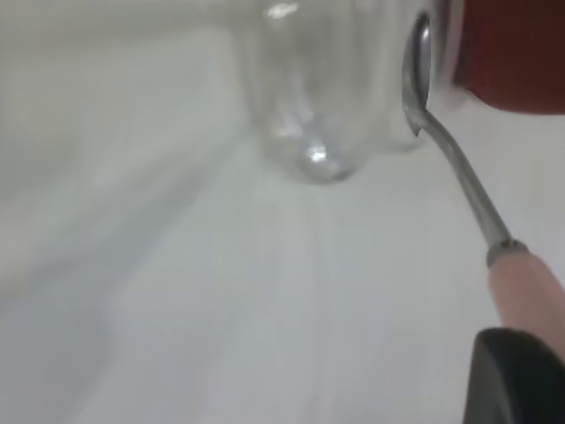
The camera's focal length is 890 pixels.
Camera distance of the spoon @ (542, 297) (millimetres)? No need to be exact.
140
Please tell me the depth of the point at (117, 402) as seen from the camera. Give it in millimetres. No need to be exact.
169
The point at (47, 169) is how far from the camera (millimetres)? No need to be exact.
143
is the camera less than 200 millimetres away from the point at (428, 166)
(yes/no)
no
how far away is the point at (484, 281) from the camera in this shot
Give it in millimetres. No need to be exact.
427
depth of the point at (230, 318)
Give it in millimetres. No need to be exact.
206
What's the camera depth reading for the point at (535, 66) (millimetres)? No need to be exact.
296
